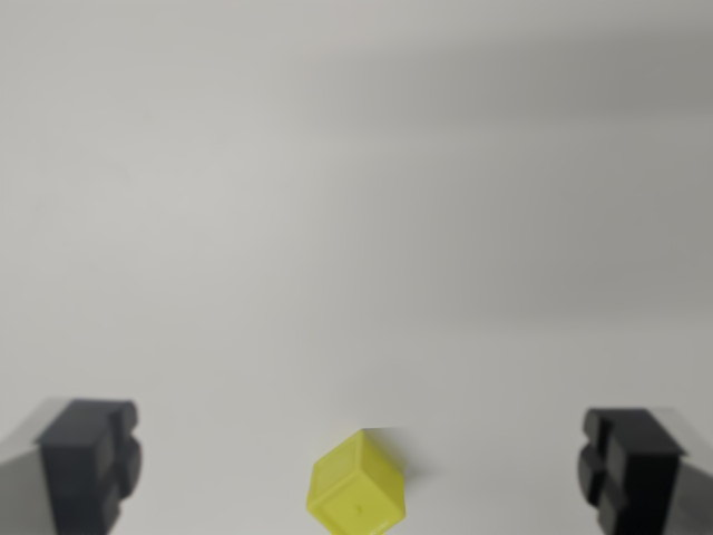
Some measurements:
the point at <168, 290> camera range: 0.437 metres
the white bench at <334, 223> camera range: 0.420 metres
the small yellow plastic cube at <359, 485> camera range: 0.420 metres
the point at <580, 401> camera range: 0.452 metres
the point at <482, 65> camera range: 0.387 metres
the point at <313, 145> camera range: 0.405 metres
